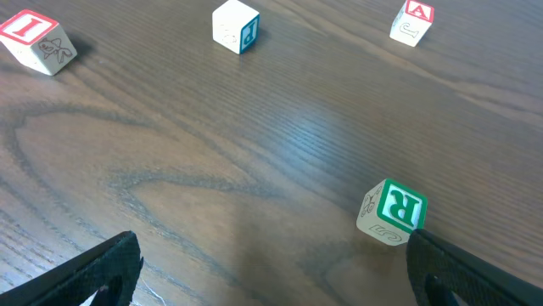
> To tow the block at (35, 39) toward the nearer side edge of the picture, do you pull it right?
no
> From the camera's view, which side of the cube at (413, 20) faces away from the block at (35, 39), right or left, so a sideways reach there won't hit the block at (35, 39)?
right
